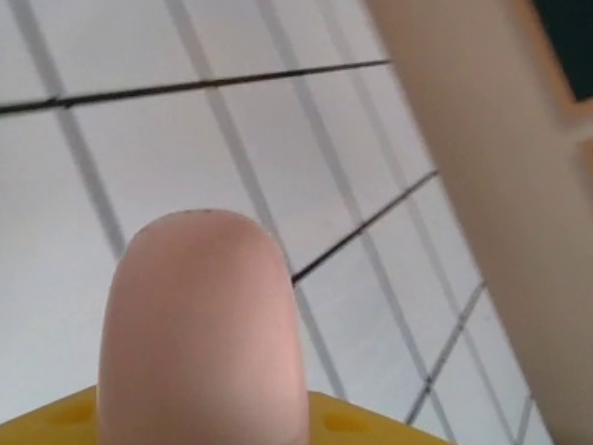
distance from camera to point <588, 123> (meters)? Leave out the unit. 0.589
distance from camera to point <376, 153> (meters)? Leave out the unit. 0.462
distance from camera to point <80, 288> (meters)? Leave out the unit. 0.199
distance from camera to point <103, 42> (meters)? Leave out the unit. 0.246
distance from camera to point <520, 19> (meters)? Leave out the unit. 0.587
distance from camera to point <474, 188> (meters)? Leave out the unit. 0.635
